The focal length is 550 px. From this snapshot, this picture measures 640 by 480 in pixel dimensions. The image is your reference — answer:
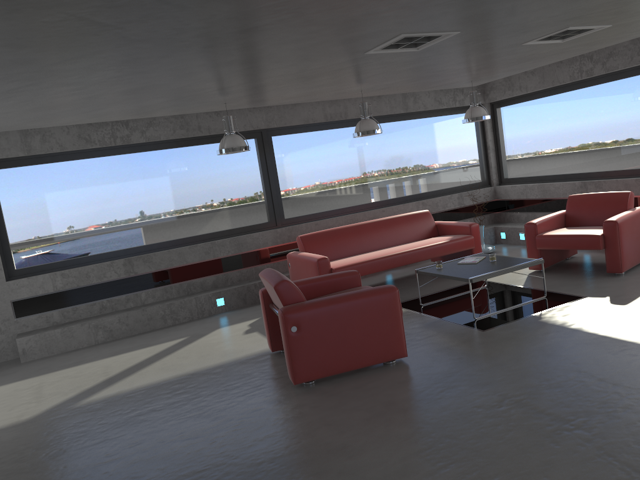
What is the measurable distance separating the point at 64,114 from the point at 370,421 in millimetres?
4107

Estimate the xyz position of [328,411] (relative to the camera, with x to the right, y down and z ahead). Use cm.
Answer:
(6, 125, 403)

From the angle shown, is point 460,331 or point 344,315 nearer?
point 344,315

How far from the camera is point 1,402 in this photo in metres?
5.34

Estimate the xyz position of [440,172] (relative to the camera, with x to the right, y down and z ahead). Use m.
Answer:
(2.13, -1.19, 9.74)

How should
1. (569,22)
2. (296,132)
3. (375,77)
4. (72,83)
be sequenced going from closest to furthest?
(72,83) < (569,22) < (375,77) < (296,132)

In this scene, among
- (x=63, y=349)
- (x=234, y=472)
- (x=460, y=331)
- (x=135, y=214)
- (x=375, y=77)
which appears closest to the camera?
(x=234, y=472)

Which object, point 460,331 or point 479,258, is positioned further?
point 479,258

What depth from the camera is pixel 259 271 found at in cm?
823

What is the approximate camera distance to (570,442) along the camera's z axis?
314 cm

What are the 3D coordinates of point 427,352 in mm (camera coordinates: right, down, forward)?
(958, 996, 4923)

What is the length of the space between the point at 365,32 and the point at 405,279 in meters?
4.65

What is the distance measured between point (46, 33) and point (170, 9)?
677mm

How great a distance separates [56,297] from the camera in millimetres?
7075

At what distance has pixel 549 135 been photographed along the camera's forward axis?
9003mm

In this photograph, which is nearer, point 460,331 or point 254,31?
point 254,31

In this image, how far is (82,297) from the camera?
720 cm

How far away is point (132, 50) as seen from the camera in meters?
3.48

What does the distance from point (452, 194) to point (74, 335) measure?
6.38 meters

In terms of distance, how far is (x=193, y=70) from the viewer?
4333 mm

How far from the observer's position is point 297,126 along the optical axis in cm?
846

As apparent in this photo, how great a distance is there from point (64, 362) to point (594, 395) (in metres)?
5.52

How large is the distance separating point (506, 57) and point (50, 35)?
4.79 meters
